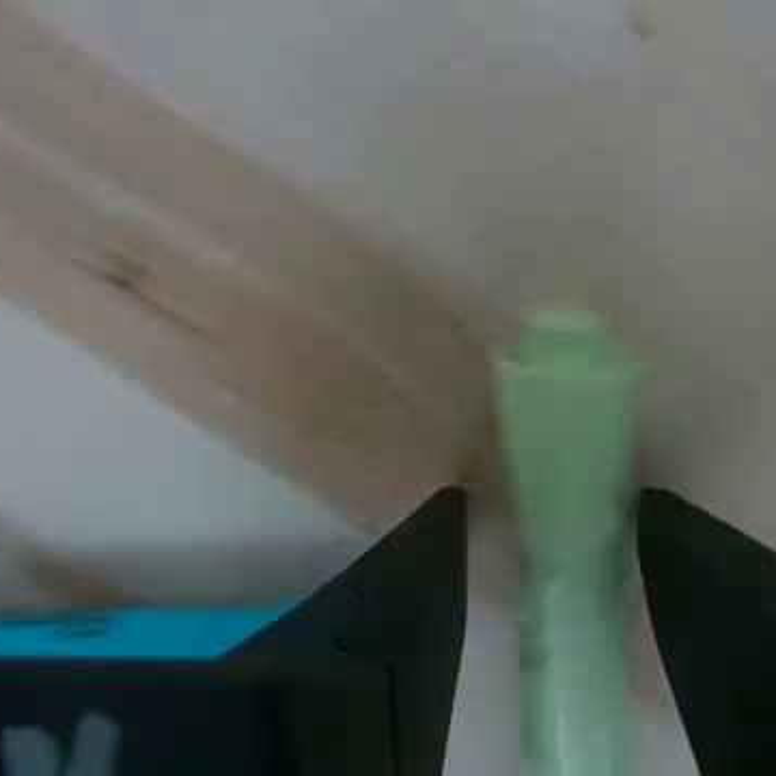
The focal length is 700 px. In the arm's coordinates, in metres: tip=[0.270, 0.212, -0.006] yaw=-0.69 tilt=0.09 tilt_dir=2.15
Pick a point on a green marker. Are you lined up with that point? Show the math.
Green marker: at (561, 464)
Spot straight below the gripper: (559, 510)
Gap right in the image ≈ -0.001 m
Gap up in the image ≈ 0.009 m
Image right, in the arm's axes = (cos(yaw), sin(yaw)) = (cos(-0.69), sin(-0.69)) = (0.771, -0.637)
Image up, in the arm's axes = (-sin(yaw), cos(yaw)) = (0.637, 0.771)
Move = gap right * image right + gap up * image up = -0.001 * (0.771, -0.637) + 0.009 * (0.637, 0.771) = (0.005, 0.008) m
Goal = tip + move = (0.270, 0.212) + (0.005, 0.008) = (0.275, 0.220) m
Length of the move = sqrt(0.005^2 + 0.008^2) = 0.009 m
Lined up (within 0.02 m)? 0.009 < 0.02, so yes
